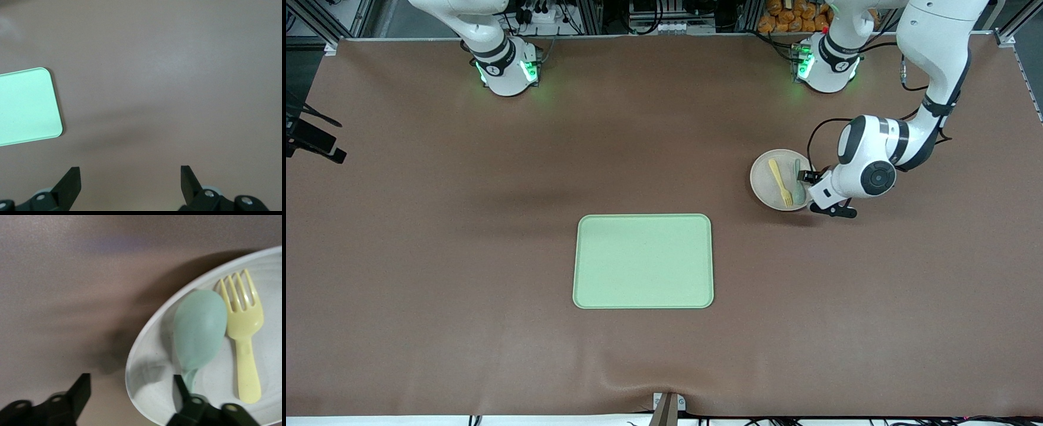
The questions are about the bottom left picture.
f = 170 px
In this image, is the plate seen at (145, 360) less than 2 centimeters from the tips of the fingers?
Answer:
no
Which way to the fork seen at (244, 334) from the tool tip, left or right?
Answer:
The fork seen at (244, 334)? right.
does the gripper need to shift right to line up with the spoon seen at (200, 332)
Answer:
yes
